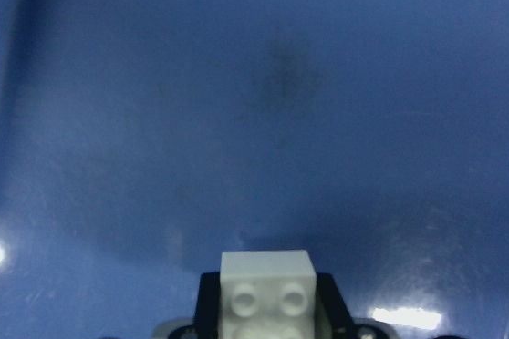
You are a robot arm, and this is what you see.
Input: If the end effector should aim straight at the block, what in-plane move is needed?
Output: 0.3 centimetres to the left / 0.0 centimetres down
